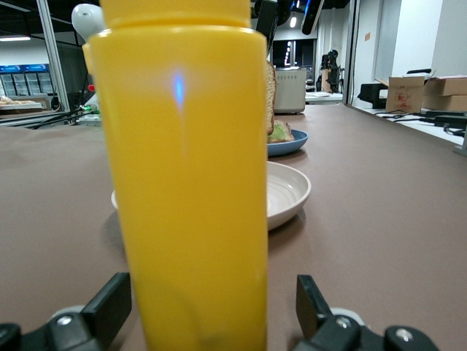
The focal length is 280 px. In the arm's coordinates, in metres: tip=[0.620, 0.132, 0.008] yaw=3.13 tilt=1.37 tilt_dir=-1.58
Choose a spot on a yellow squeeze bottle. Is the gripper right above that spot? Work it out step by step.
Yellow squeeze bottle: at (177, 67)
Where the gripper would land: (218, 301)
Error right in the image ≈ 0.001 m
Error up in the image ≈ -0.064 m (as if seen from straight overhead; perspective puts the point's pixel above the landing spot)
Image right, in the arm's axes = (cos(yaw), sin(yaw)) = (cos(3.13), sin(3.13)) = (-1.000, 0.012)
Image up, in the arm's axes = (-sin(yaw), cos(yaw)) = (-0.012, -1.000)
Move = error right · image right + error up · image up = 0.001 · (-1.000, 0.012) + (-0.064) · (-0.012, -1.000) = (0.000, 0.064) m
New position = tip + move = (0.620, 0.132) + (0.000, 0.064) = (0.620, 0.196) m
Length of the move = √(0.000² + 0.064²) = 0.064 m
Lined up (within 0.02 m)? 0.064 ≥ 0.02, so no
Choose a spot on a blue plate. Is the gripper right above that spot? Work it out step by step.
Blue plate: at (276, 149)
Where the gripper would land: (218, 301)
Error right in the image ≈ 0.084 m
Error up in the image ≈ 0.331 m
Image right, in the arm's axes = (cos(yaw), sin(yaw)) = (cos(3.13), sin(3.13)) = (-1.000, 0.012)
Image up, in the arm's axes = (-sin(yaw), cos(yaw)) = (-0.012, -1.000)
Move = error right · image right + error up · image up = 0.084 · (-1.000, 0.012) + 0.331 · (-0.012, -1.000) = (-0.088, -0.330) m
New position = tip + move = (0.620, 0.132) + (-0.088, -0.330) = (0.532, -0.198) m
Length of the move = √((-0.088)² + (-0.330)²) = 0.342 m
Lined up (within 0.02 m)? 0.342 ≥ 0.02, so no
